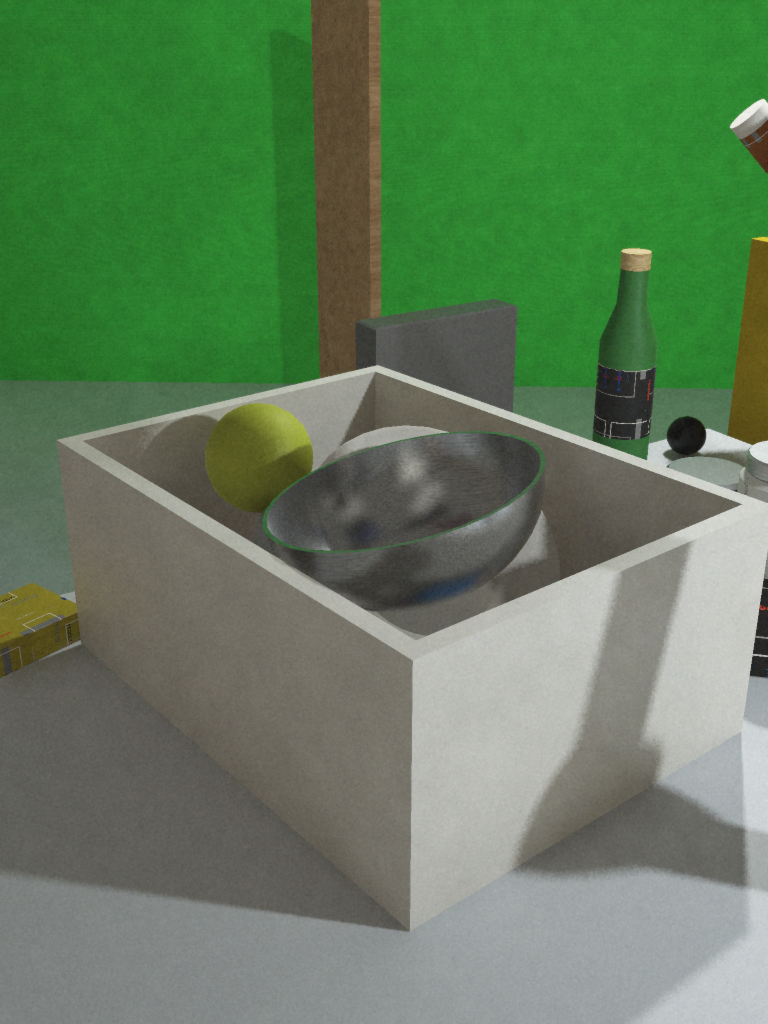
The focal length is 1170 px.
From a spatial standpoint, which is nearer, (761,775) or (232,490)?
(761,775)

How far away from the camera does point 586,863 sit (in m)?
0.686

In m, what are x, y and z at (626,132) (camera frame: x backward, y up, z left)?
(-3.845, 1.247, -0.797)

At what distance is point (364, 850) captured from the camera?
652 millimetres

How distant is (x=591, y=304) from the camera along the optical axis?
160.56 inches

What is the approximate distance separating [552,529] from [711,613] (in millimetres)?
178

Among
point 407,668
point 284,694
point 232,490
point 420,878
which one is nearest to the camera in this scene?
point 407,668

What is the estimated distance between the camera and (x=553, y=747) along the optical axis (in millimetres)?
668

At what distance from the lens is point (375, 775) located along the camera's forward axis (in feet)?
2.042

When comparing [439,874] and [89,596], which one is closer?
[439,874]

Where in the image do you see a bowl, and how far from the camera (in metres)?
(410,509), 0.799 metres

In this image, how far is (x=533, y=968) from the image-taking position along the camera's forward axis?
0.612m

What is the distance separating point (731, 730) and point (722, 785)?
0.183ft

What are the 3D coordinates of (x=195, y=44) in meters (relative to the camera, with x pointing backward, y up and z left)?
(-3.793, 1.515, 0.611)

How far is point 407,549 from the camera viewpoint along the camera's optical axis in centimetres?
63.9

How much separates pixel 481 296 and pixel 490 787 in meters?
3.570

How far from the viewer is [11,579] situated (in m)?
2.812

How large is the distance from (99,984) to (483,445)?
39.8 cm
